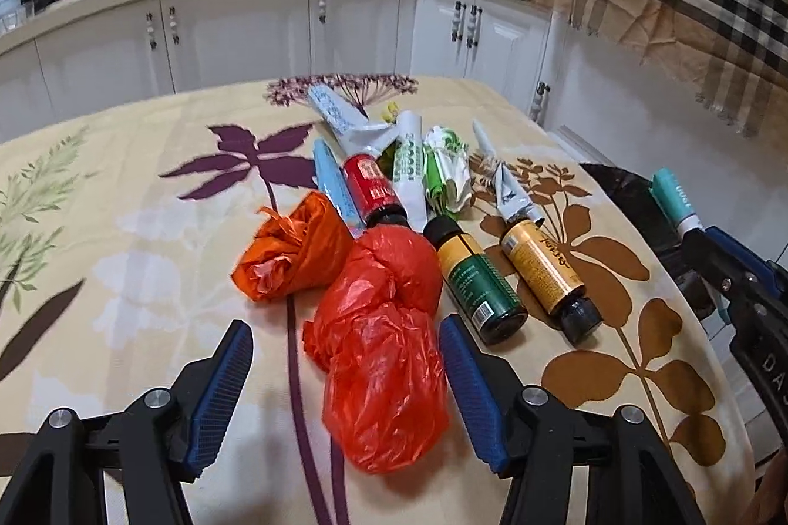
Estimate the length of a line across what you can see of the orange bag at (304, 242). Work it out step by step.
Real span ≈ 5.1 cm
Endpoints: (238, 263), (348, 229)
Apparent span = sqrt((348 - 238)^2 + (263 - 229)^2) = 115 px
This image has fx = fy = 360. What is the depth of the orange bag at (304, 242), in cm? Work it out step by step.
Distance from the camera = focal length * real span / apparent span = 360 * 5.1 / 115 = 16.0 cm
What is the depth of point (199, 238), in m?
0.194
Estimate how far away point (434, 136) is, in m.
0.233
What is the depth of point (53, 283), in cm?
16.2
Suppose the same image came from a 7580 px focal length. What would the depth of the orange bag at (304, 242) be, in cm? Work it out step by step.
Distance from the camera = focal length * real span / apparent span = 7580 * 5.1 / 115 = 336.2 cm
